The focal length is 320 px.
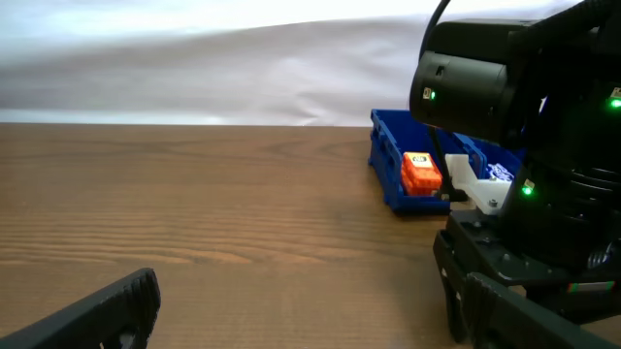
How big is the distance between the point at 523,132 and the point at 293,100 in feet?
1.486

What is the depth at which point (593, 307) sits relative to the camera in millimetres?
178

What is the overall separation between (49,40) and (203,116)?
0.277 meters

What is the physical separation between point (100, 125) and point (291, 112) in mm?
368

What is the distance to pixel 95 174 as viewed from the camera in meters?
0.455

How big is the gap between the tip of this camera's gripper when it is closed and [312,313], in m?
0.199

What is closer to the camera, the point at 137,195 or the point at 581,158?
the point at 581,158

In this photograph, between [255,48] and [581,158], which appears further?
[255,48]

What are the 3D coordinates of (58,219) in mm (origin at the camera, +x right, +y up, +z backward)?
(-290, -52, -368)

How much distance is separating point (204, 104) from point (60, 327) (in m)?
0.568

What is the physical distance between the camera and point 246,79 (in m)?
0.566

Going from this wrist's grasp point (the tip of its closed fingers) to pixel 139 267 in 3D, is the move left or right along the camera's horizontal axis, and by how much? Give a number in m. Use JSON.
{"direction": "left", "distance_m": 0.165}

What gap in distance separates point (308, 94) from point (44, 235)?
1.427 feet

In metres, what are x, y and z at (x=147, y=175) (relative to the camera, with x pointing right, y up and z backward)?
(-0.226, -0.001, -0.454)

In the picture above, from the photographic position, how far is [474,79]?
170 millimetres

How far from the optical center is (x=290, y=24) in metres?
0.515

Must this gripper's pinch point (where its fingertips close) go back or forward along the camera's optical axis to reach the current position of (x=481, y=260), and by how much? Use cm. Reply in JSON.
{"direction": "forward", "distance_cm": 8.9}

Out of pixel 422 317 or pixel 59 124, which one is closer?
pixel 422 317

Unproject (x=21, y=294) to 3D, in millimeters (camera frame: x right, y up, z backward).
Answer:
(-255, -108, -283)

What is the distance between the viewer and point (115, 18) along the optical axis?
51.3 centimetres

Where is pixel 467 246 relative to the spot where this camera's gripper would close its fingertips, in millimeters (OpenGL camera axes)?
(105, -10, -104)

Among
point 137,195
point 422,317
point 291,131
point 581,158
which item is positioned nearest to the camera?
point 581,158

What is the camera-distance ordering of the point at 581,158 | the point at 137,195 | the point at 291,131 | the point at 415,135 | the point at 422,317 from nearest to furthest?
the point at 581,158 < the point at 422,317 < the point at 137,195 < the point at 415,135 < the point at 291,131

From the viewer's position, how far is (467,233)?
0.204m

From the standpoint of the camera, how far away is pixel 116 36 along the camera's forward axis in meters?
0.526

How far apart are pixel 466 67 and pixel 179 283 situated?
0.959 ft

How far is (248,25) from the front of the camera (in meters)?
0.518
